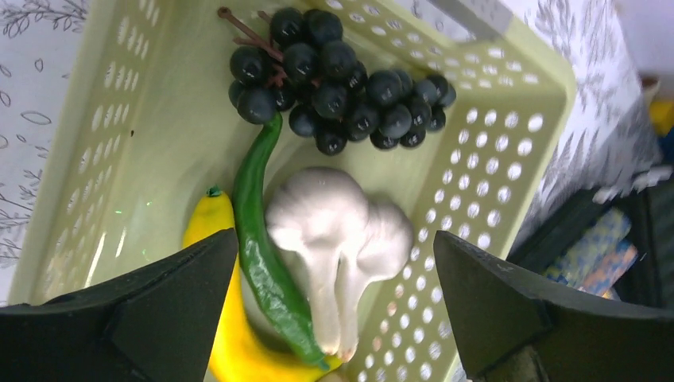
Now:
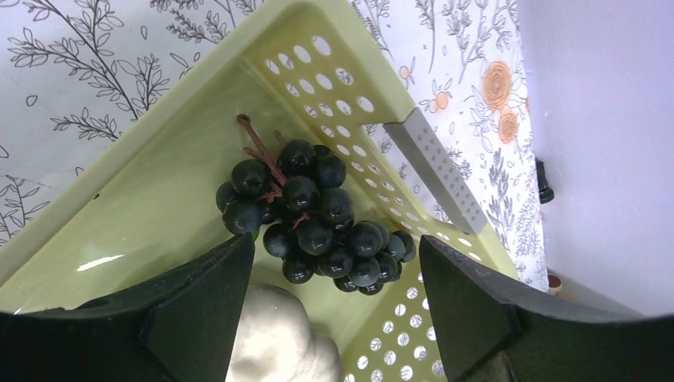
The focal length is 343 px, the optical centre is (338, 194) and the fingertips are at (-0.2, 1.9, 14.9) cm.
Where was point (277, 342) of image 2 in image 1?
[338, 214]
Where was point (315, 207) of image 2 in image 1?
[320, 69]
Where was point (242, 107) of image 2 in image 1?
[219, 1]
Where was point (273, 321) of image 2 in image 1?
[326, 196]
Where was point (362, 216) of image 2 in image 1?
[381, 69]
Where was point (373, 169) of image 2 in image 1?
[371, 12]
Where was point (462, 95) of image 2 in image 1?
out of view
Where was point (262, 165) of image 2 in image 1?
[256, 49]
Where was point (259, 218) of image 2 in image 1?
[273, 102]
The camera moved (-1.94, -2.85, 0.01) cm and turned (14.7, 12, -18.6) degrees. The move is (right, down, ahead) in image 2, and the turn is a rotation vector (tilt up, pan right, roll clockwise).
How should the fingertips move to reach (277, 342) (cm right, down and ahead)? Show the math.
Same point in image 1: (338, 214)
Lens distortion: small
Corrected for the turn = (338, 214) rotated by (-14.7, -12, 18.6) degrees = (242, 293)
Shift in y = 293 − 342 = -49 px
Pixels from centre = 293 − 194 = 99 px
Depth = (focal length × move down − pixels from centre × move ahead) / shift = (343 × (-2.85) − 99 × 0.01) / (-49) = (-977.55 − 0.99) / (-49) = -978.54 / (-49) = 20.0 cm
Right of the camera = (x − centre x) × depth / focal length = (277 − 338) × 20.0 / 343 = -3.6 cm
Down from the camera = (y − centre y) × depth / focal length = (342 − 194) × 20.0 / 343 = 8.6 cm
From the fingertips = (right, down, depth) − fingertips = (-3.6, 8.6, 20.0) − (-0.2, 1.9, 14.9) = (-3.4, 6.7, 5.1) cm
Between the fingers? no
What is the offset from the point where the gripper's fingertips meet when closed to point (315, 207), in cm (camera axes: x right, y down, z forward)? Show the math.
Same point in image 1: (320, 69)
Lens distortion: small
Corrected for the turn = (320, 69) rotated by (-14.7, -12, 18.6) degrees = (276, 149)
Shift in y = 149 − 207 = -58 px
Pixels from centre = 149 − 194 = -45 px
Depth = (focal length × move down − pixels from centre × move ahead) / shift = (343 × (-2.85) − (-45) × 0.01) / (-58) = (-977.55 − (-0.45)) / (-58) = -977.1 / (-58) = 16.8 cm
Right of the camera = (x − centre x) × depth / focal length = (315 − 338) × 16.8 / 343 = -1.1 cm
Down from the camera = (y − centre y) × depth / focal length = (207 − 194) × 16.8 / 343 = 0.6 cm
From the fingertips = (right, down, depth) − fingertips = (-1.1, 0.6, 16.8) − (-0.2, 1.9, 14.9) = (-0.9, -1.3, 1.9) cm
Between the fingers? no
